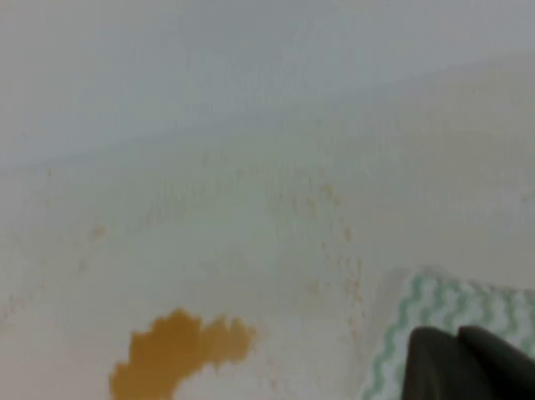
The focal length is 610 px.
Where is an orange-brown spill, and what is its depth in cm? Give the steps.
Location: (173, 355)
Edges: (109, 392), (234, 318)
Span in pixels = √((234 - 109)² + (392 - 318)²) = 145 px
Real span ≈ 10.8 cm
Depth = focal length · real span / span in pixels = 610 · 10.8 / 145 = 45.4 cm
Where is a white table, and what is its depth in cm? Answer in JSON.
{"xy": [37, 255], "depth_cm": 59.1}
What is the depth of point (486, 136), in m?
0.479
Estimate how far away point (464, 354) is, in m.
0.100
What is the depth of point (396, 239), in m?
0.447
